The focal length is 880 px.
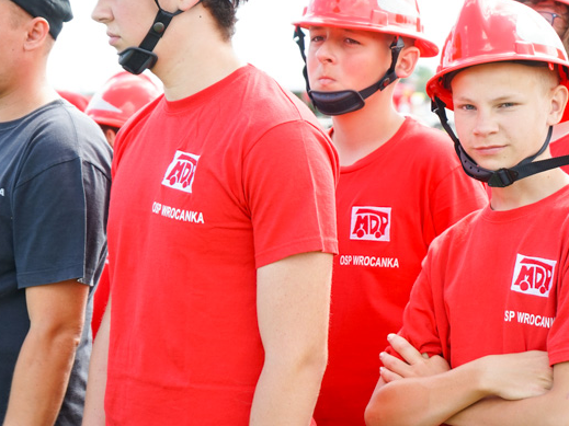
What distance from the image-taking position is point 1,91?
11.6ft

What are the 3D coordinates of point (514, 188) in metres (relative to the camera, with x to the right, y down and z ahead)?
(0.72, -0.08, 2.72)

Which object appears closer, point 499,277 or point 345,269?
point 499,277

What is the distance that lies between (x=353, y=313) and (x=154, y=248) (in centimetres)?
117

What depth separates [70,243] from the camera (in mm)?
3164

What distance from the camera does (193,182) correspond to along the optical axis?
244cm

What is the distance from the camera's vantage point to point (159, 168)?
8.48 ft

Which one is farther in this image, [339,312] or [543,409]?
[339,312]

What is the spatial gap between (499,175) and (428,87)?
1.75ft

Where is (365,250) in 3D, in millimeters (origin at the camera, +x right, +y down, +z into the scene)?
(325, 149, 3494)

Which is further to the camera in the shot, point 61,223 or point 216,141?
point 61,223

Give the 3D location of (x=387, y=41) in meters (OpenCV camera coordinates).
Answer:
(0.46, -0.76, 3.86)

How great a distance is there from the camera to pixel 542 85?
2.77 metres

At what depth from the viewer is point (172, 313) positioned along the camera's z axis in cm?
246

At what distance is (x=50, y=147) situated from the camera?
329 cm

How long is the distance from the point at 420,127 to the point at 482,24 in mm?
1003

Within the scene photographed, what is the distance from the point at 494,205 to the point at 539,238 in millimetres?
246

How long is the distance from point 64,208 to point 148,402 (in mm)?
966

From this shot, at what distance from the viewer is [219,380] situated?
7.97 feet

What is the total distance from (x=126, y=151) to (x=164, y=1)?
511 millimetres

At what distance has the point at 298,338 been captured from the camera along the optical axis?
229 cm
